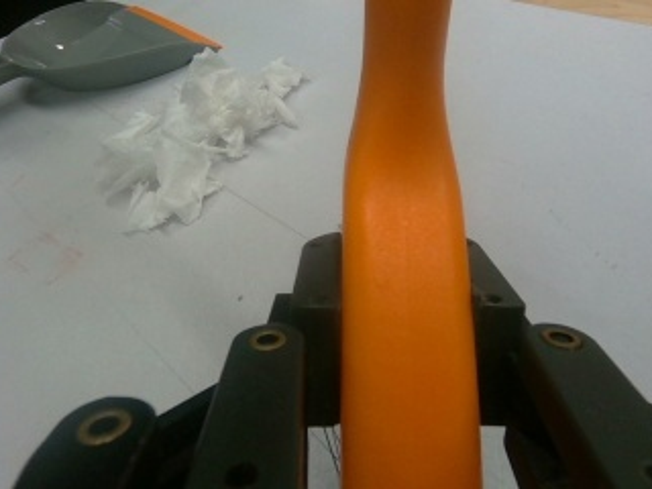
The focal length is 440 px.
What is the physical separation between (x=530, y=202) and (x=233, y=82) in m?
0.203

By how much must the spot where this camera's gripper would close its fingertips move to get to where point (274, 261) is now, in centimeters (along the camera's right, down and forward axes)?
(-4.1, 0.3, 12.3)

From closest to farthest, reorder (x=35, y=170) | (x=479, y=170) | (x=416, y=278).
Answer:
1. (x=416, y=278)
2. (x=479, y=170)
3. (x=35, y=170)

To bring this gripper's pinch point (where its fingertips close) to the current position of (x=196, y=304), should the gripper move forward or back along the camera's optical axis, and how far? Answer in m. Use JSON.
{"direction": "forward", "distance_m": 0.114}

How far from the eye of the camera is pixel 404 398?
0.222 ft

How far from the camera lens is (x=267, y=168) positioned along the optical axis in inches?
11.23

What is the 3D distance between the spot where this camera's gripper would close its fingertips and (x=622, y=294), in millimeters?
140

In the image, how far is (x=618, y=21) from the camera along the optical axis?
1.074ft

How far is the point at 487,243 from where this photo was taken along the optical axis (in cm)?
21.9

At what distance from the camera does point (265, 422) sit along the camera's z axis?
0.054m

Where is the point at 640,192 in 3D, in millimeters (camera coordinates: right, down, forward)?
(164, -27, 222)

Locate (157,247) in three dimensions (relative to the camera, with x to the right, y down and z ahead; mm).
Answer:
(-95, 2, 257)

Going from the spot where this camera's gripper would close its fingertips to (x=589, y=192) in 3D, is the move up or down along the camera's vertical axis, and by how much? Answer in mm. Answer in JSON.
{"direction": "up", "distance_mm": 34}

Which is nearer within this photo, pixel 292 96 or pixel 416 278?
pixel 416 278

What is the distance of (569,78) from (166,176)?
273 millimetres

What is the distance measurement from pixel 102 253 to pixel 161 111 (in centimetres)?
14.4

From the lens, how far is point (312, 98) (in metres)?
0.328

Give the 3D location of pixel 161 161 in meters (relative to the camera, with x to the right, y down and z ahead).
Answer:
(-0.098, -0.049, 0.269)

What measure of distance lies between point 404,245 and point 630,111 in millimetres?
267

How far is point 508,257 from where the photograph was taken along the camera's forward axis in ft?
0.694

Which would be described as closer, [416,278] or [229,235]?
[416,278]

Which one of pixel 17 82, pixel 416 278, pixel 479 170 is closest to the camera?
pixel 416 278

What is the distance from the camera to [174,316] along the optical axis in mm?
223

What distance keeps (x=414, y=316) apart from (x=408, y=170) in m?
0.028

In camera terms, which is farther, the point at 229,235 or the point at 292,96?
the point at 292,96

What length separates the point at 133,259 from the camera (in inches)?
9.98

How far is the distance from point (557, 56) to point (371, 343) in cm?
32.8
